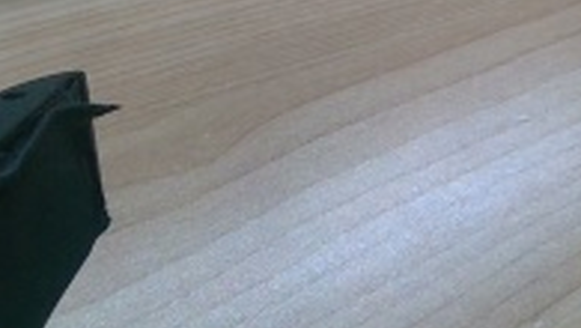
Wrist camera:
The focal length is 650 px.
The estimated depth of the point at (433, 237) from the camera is 161 millimeters.
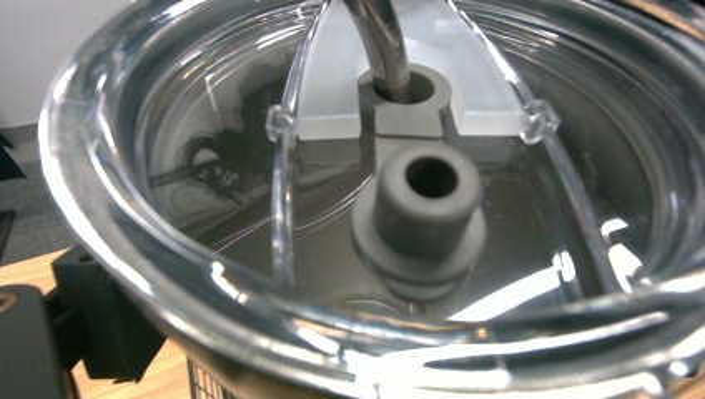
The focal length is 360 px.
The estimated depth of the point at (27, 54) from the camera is 1266 millimeters.
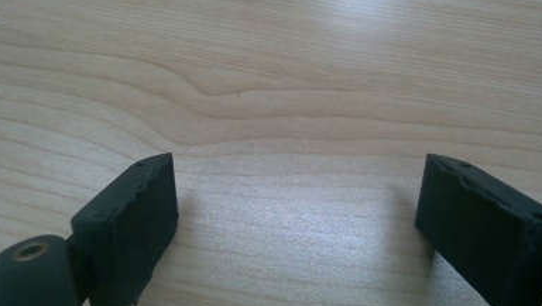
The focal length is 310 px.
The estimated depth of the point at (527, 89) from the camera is 129 millimeters.
